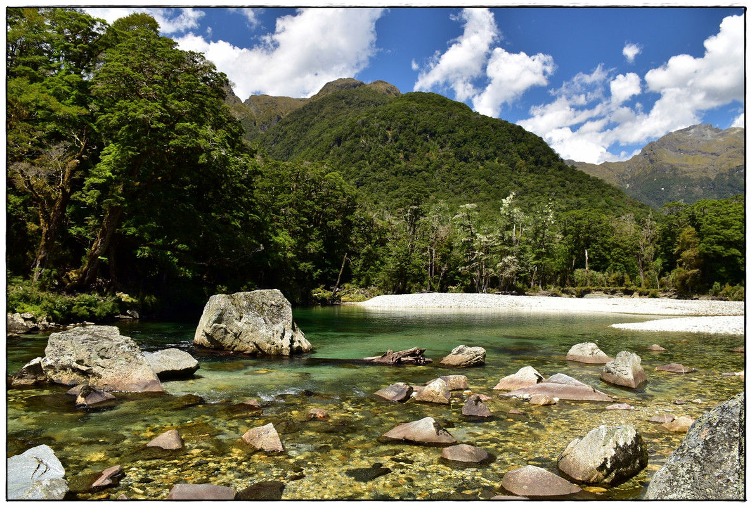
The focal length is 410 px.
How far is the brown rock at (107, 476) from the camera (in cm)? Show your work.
Edge pixels: (92, 483), (123, 474)
Real span ≈ 34.3 cm
Span in the image = √((123 − 92)² + (483 − 474)²) = 32 px
Distance from the camera = focal length × real span ÷ span in the image = 410 × 34.3 ÷ 32 = 439.5 cm
